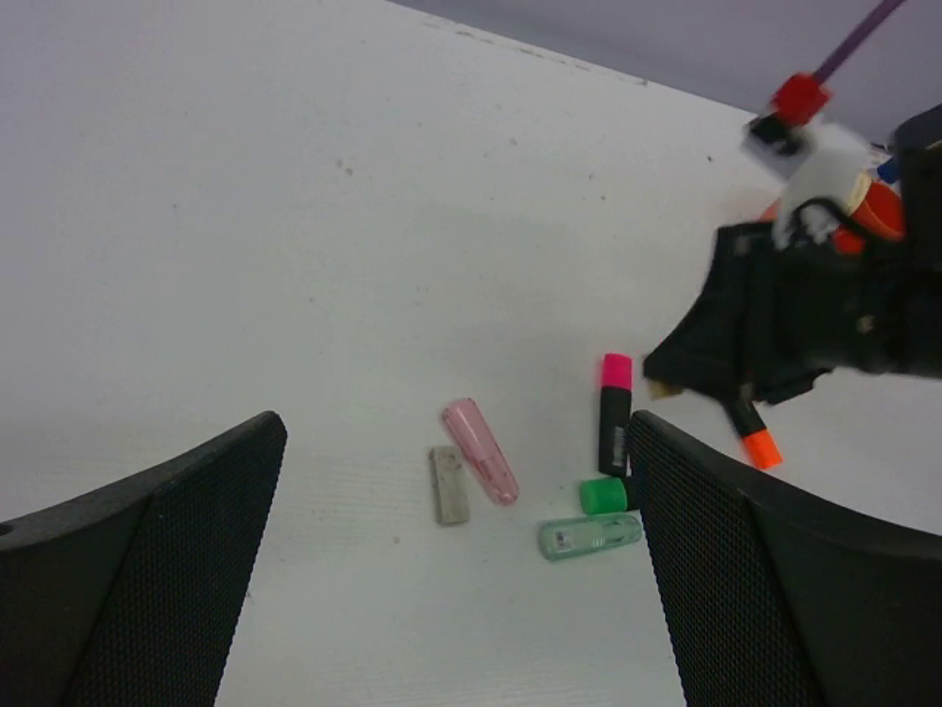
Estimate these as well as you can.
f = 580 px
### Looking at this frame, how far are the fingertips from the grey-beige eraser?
roughly 26.5 centimeters

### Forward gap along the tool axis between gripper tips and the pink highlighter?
roughly 17.4 centimeters

